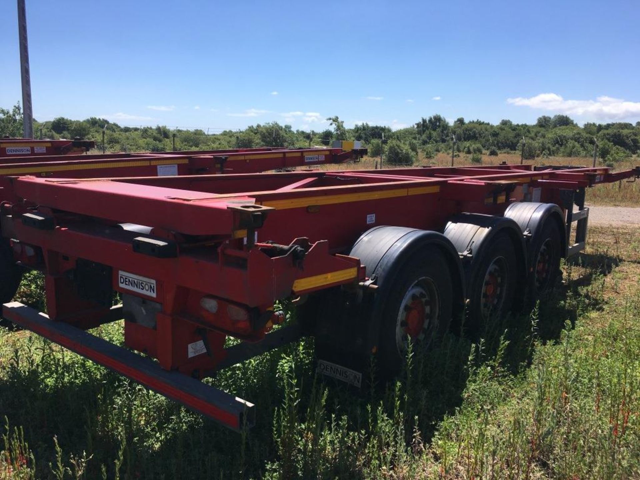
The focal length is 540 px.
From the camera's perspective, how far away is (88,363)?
419cm

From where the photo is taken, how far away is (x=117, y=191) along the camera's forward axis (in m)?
3.07

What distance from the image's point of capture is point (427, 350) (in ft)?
13.1

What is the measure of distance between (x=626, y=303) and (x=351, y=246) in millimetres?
3587

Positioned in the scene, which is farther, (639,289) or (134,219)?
(639,289)

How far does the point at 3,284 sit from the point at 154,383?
2725 mm

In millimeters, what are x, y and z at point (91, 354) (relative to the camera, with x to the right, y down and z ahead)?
(-1398, 700, 3320)

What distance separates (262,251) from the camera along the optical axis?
8.87 feet

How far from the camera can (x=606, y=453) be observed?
2838 mm

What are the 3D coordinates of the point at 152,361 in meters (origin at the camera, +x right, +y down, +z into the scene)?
(-0.98, 0.71, 3.17)

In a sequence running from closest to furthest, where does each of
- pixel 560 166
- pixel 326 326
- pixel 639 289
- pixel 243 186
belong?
pixel 326 326 → pixel 243 186 → pixel 639 289 → pixel 560 166

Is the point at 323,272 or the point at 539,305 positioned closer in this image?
the point at 323,272

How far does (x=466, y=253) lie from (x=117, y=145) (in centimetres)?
4241

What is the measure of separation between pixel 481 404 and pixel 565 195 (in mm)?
4337

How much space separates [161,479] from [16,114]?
98.6 feet

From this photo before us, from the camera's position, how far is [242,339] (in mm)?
2797

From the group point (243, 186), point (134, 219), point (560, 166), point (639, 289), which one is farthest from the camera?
point (560, 166)

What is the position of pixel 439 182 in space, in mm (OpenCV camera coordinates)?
(1025, -489, 4645)

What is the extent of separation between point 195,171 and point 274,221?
4.96m

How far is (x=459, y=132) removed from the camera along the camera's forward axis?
2781 inches

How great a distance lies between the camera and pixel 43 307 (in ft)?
18.7

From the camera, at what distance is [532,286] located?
17.8 feet

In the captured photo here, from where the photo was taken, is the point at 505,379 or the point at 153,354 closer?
the point at 153,354
